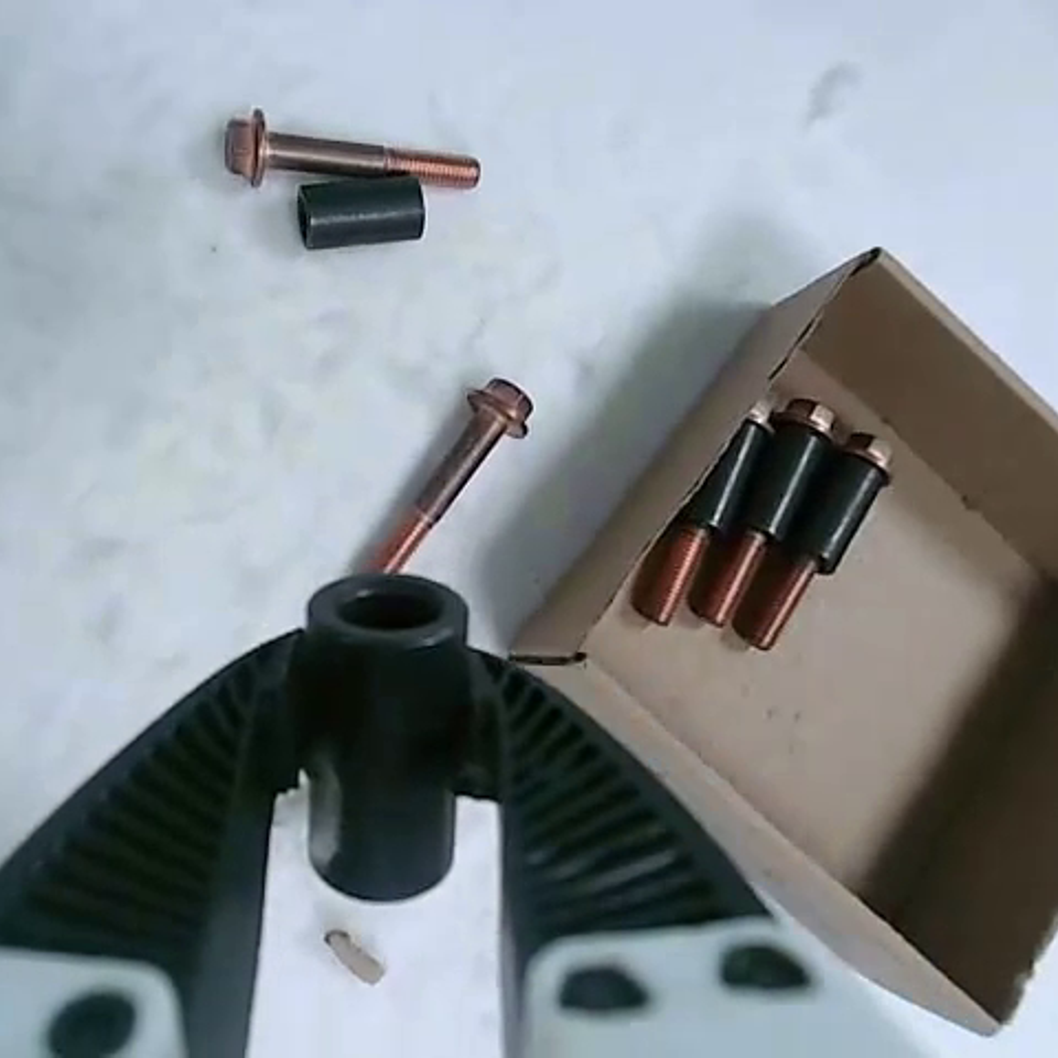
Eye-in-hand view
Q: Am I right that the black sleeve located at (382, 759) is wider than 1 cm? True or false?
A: True.
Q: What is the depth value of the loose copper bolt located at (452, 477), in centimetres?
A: 27.6 cm.
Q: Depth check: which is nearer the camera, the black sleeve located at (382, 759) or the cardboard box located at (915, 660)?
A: The black sleeve.
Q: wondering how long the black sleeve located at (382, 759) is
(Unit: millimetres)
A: 41 mm.
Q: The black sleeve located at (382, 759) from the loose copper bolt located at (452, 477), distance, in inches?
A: 6.5 in.
